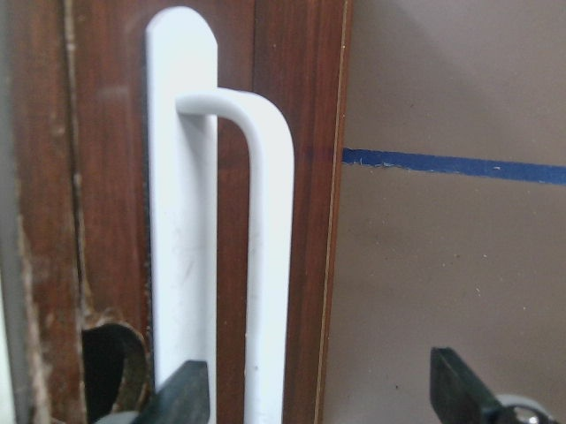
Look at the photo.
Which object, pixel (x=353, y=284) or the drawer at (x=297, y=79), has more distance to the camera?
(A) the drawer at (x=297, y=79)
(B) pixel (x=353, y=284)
B
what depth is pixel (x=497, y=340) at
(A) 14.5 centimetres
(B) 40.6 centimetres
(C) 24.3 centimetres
C
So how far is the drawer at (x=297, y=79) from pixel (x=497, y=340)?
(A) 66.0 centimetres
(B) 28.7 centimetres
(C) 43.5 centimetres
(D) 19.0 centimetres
D
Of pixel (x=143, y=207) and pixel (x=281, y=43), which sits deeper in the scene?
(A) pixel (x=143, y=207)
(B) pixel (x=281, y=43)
B
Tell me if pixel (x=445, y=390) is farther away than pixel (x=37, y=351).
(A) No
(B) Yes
B
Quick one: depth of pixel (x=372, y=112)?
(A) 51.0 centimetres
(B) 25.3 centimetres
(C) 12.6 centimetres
B
